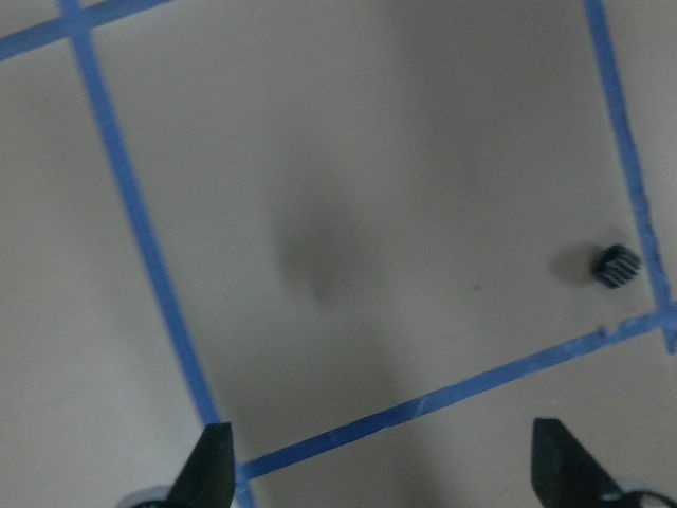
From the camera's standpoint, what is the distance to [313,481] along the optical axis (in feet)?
0.806

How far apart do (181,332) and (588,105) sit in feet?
0.736

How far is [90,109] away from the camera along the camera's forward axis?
0.225 metres

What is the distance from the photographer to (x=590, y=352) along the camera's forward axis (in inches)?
9.66

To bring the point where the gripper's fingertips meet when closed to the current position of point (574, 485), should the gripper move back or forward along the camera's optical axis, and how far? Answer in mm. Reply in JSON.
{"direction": "back", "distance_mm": 42}

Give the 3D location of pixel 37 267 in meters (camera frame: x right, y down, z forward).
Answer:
(-0.144, 0.007, 0.230)

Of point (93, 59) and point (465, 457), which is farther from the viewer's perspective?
point (465, 457)

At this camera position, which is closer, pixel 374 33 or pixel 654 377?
pixel 374 33

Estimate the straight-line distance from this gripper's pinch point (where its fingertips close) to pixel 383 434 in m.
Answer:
0.091

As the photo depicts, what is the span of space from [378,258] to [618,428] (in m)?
0.152

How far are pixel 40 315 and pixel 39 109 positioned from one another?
0.316 ft

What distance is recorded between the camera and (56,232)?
229mm

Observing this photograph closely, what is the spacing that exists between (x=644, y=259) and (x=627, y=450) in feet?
0.324

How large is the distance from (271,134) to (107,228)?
0.291 feet

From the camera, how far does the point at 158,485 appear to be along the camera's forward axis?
9.55 inches

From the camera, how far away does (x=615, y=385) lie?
247mm

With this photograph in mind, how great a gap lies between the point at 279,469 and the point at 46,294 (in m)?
0.141

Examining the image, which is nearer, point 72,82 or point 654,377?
point 72,82

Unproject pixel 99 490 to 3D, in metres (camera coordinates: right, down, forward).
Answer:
(-0.121, 0.118, 0.242)

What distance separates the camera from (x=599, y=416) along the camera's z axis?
249 mm

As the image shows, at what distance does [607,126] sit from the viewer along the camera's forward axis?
23.5cm

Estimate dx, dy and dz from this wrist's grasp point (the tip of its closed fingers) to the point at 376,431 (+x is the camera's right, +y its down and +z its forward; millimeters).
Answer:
(5, 31, 84)

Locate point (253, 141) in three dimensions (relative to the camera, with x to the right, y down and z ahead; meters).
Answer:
(-0.042, -0.052, 0.229)

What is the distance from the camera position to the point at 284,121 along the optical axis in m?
0.229

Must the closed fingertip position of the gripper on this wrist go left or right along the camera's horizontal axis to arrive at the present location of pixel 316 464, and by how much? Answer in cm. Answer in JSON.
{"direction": "left", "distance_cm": 2.5}
